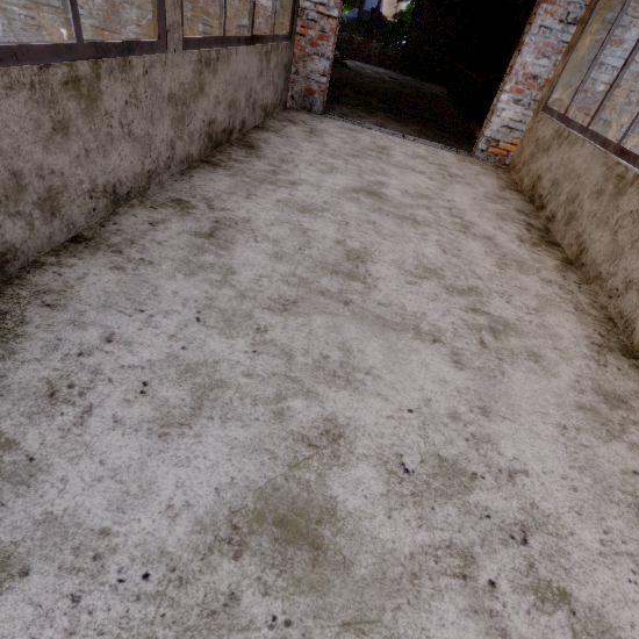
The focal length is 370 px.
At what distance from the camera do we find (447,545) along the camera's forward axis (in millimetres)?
1211

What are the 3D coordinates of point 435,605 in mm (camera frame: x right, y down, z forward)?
(337, 830, 1078)

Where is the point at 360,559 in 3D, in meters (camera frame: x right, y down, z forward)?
(0.13, 0.73, 1.14)

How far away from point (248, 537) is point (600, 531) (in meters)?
1.27

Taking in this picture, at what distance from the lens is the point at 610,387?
199cm

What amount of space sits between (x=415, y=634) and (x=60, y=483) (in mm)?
1106

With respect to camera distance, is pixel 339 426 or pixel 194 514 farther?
pixel 339 426

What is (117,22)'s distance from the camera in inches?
211

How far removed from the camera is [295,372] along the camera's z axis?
165 centimetres

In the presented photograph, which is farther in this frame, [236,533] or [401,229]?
[401,229]

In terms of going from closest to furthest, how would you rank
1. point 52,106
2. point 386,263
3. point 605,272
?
point 52,106 < point 386,263 < point 605,272

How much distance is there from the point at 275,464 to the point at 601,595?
1.14 metres

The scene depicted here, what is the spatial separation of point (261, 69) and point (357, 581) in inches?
187

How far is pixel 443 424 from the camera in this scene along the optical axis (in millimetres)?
1581

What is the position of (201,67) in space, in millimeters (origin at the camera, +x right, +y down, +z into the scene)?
(-910, -1952, 2893)

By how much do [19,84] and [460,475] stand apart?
93.0 inches

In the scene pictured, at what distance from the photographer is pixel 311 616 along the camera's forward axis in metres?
1.01

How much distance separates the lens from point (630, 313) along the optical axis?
2.44m

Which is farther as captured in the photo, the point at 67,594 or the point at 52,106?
the point at 52,106

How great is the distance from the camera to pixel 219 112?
3.40m

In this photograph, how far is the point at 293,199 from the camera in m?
3.04

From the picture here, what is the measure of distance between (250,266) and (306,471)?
4.17 feet

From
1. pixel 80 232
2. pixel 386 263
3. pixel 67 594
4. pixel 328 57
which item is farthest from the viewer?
pixel 328 57
